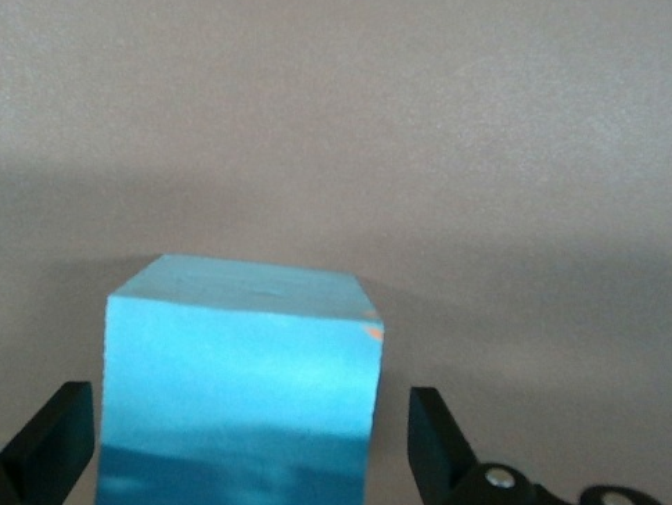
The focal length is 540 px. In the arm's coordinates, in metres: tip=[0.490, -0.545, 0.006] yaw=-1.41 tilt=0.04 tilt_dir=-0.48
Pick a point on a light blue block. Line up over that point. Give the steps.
Light blue block: at (241, 414)
Going straight down, the gripper lands at: (251, 413)
Error right in the image ≈ 0.001 m
Error up in the image ≈ 0.022 m
Image right, in the arm's axes = (cos(yaw), sin(yaw)) = (cos(-1.41), sin(-1.41)) = (0.160, -0.987)
Image up, in the arm's axes = (-sin(yaw), cos(yaw)) = (0.987, 0.160)
Move = error right · image right + error up · image up = 0.001 · (0.160, -0.987) + 0.022 · (0.987, 0.160) = (0.022, 0.003) m
Target = tip + move = (0.490, -0.545) + (0.022, 0.003) = (0.512, -0.542) m
Distance to move = √(0.022² + 0.003²) = 0.022 m
Already lined up (within 0.02 m)? 0.022 ≥ 0.02, so no
